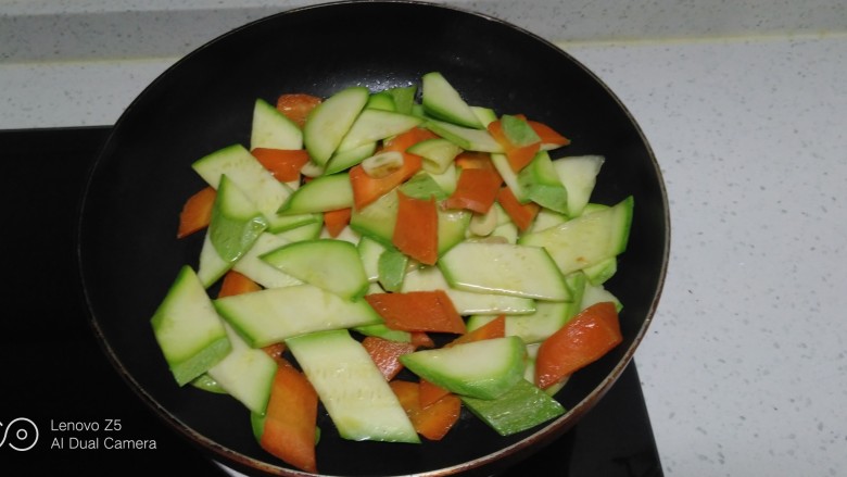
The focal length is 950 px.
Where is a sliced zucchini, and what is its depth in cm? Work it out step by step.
Pixel: (291, 312)
Edges: (222, 314), (374, 312)
Size in the image = √((374 − 222)² + (314 − 312)²) = 152 px
Real size ≈ 7.2 cm
Distance = focal length × real size / size in the image = 950 × 7.2 / 152 = 45.0 cm
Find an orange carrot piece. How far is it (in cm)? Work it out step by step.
Pixel: (418, 311)
Edges: (365, 299), (464, 321)
Size in the image = √((464 − 365)² + (321 − 299)²) = 101 px
Real size ≈ 4.8 cm
Distance = focal length × real size / size in the image = 950 × 4.8 / 101 = 45.1 cm
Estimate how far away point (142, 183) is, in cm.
49.6
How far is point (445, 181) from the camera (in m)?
0.491
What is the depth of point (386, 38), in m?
0.541
